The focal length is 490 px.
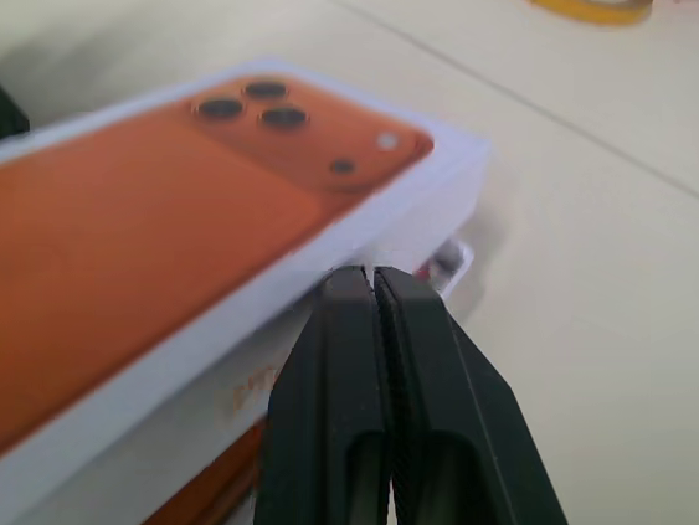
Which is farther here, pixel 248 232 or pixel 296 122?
pixel 296 122

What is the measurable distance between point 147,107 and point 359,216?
0.076 meters

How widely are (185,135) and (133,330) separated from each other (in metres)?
0.066

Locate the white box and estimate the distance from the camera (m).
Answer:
(447,266), 0.165 m

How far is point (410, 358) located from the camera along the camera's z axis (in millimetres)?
67

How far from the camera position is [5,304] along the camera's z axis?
0.273ft

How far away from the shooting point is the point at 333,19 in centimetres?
26.6

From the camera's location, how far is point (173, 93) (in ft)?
0.476

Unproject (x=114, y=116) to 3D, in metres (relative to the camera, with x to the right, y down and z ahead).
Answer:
(-0.067, -0.042, 0.134)

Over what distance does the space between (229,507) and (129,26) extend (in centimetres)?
22.5

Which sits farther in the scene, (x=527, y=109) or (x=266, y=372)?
(x=527, y=109)

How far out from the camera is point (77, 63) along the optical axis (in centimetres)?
20.6

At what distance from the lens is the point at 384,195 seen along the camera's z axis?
11.7 cm

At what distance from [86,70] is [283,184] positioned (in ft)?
0.483

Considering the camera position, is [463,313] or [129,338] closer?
[129,338]

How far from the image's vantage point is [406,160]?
12.8cm

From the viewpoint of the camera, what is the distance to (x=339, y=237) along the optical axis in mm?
105

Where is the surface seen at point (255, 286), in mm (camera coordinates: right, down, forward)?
(-18, 4, 93)
